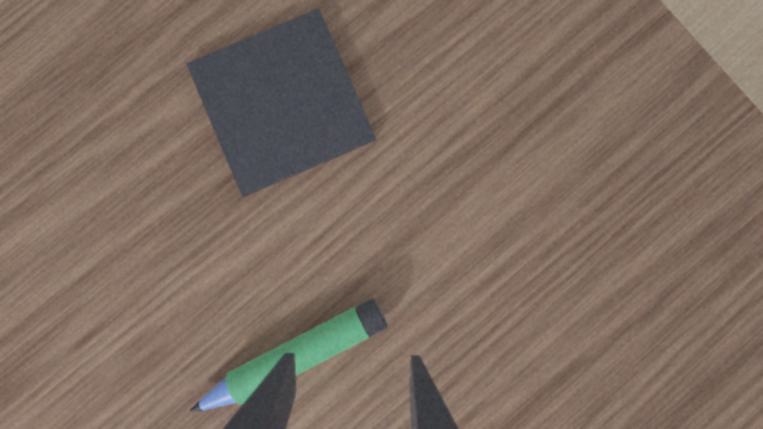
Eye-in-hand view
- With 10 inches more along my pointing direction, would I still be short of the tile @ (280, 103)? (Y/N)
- N
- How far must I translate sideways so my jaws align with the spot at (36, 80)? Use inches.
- Left by 7.6 inches
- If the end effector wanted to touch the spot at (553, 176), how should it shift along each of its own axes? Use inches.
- Right by 4.3 inches, up by 1.7 inches, forward by 5.0 inches
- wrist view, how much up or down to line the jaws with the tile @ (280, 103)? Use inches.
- Up by 3.4 inches
